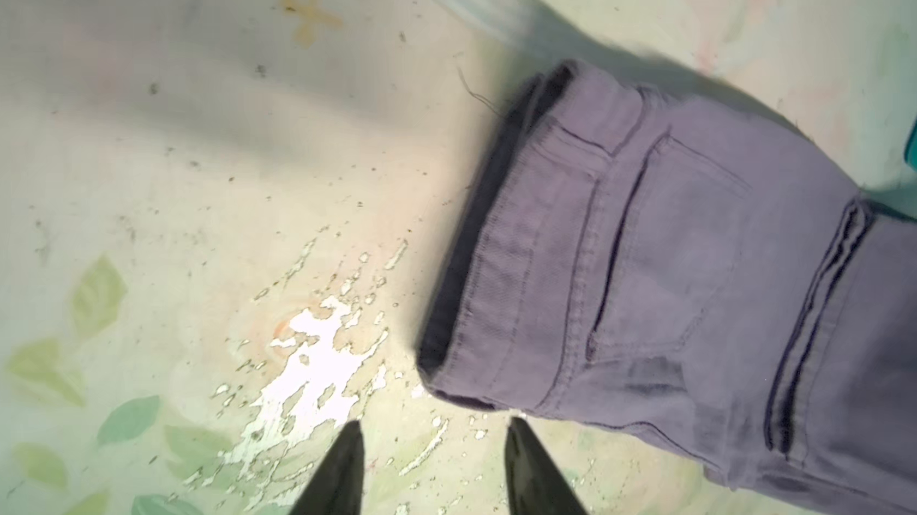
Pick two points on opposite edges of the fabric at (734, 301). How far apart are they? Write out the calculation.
Actual span ≈ 23.6 cm
Edge pixels: (687, 456), (787, 129)
Span in pixels = √((787 − 687)² + (456 − 129)²) = 342 px
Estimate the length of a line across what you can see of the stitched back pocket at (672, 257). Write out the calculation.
Actual span ≈ 11.8 cm
Edge pixels: (641, 351), (706, 157)
Span in pixels = √((706 − 641)² + (351 − 157)²) = 205 px
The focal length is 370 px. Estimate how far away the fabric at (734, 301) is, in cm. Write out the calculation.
Distance from the camera = focal length × actual span ÷ span in pixels = 370 × 23.6 ÷ 342 = 25.5 cm
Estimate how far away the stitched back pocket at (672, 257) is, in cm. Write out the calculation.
Distance from the camera = focal length × actual span ÷ span in pixels = 370 × 11.8 ÷ 205 = 21.3 cm
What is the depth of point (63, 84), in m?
0.13
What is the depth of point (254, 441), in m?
0.18
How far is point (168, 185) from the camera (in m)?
0.14
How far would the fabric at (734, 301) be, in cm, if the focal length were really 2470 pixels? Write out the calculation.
Distance from the camera = focal length × actual span ÷ span in pixels = 2470 × 23.6 ÷ 342 = 170.4 cm
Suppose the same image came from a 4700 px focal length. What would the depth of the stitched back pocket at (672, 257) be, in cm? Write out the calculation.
Distance from the camera = focal length × actual span ÷ span in pixels = 4700 × 11.8 ÷ 205 = 270.5 cm
